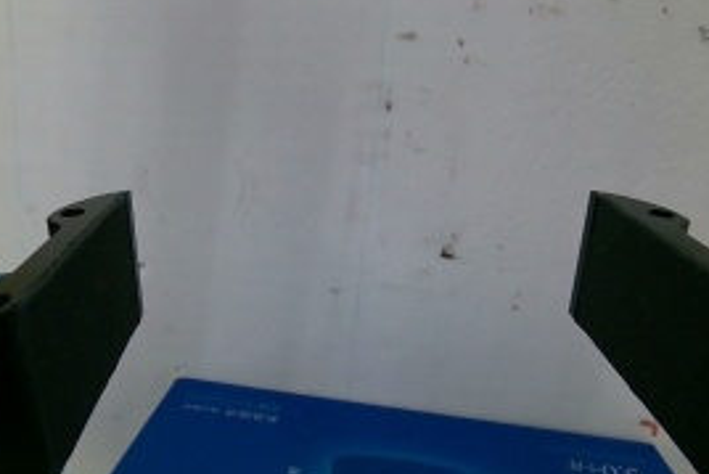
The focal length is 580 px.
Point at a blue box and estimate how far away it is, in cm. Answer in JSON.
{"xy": [247, 459], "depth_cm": 24.7}
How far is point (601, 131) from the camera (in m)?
0.255
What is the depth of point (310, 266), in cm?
28.5
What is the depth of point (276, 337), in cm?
29.7
